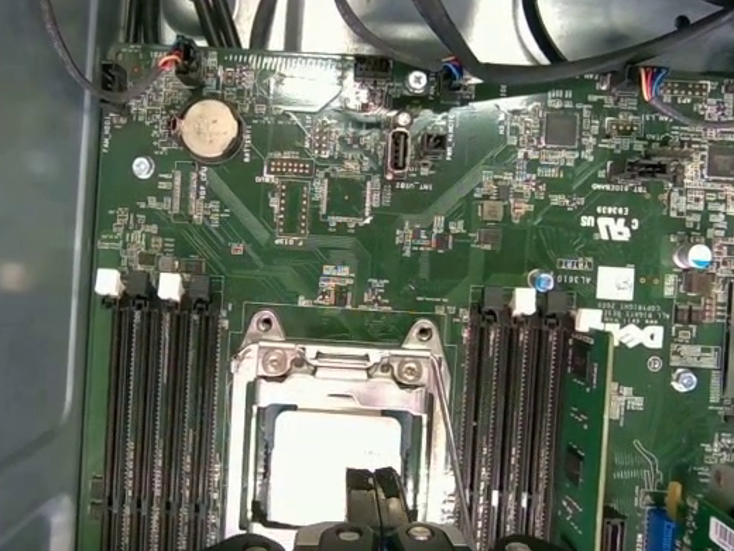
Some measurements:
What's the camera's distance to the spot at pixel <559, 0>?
about 209 millimetres
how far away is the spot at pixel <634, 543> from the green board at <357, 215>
about 152 millimetres
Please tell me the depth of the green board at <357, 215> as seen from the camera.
about 196 millimetres
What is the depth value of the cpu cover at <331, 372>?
about 191 millimetres
